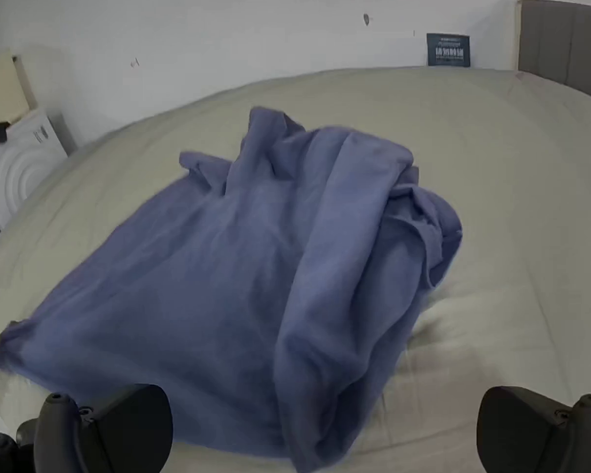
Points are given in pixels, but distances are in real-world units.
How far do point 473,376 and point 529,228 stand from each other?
16.3cm

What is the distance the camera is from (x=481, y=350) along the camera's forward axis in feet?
0.482

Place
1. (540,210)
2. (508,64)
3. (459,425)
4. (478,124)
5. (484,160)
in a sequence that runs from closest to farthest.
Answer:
(459,425) < (540,210) < (484,160) < (478,124) < (508,64)

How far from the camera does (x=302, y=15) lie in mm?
827

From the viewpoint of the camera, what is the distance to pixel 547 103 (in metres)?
0.395

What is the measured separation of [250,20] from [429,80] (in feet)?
2.373

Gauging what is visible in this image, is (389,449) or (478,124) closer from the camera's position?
(389,449)

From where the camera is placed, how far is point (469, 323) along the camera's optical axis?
16.4 cm

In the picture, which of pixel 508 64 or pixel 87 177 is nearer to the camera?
pixel 87 177

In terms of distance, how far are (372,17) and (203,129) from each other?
76.4cm

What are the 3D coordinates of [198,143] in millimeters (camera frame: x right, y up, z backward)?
(-197, 187, -524)

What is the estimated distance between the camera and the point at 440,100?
462mm

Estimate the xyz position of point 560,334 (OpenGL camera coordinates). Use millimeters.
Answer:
(192, -69, -130)

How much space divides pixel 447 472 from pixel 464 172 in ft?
0.985

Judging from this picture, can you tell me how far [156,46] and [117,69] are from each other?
0.251 metres

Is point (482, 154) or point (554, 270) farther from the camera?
point (482, 154)

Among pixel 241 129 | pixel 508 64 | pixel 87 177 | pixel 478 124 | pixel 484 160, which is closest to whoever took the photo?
pixel 484 160

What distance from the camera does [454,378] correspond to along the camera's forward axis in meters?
0.141

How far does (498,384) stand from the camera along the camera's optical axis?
0.417 feet

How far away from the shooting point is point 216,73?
100.6 centimetres

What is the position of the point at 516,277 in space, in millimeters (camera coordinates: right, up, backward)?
(179, -30, -175)

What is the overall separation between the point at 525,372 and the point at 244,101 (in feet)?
2.681

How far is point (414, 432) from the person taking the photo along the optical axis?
0.412ft
